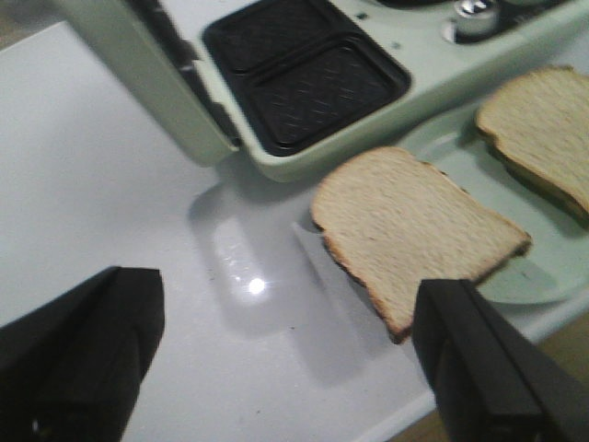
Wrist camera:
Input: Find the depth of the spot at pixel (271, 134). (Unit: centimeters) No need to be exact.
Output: around 38 cm
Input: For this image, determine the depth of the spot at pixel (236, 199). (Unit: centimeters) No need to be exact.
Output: around 43 cm
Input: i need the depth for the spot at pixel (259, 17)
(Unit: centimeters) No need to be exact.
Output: around 50 cm
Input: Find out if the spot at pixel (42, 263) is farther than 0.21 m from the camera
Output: yes
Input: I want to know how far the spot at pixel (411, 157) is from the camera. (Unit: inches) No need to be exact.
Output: around 14 in
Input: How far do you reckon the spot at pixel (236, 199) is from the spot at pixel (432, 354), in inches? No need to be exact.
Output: around 14 in
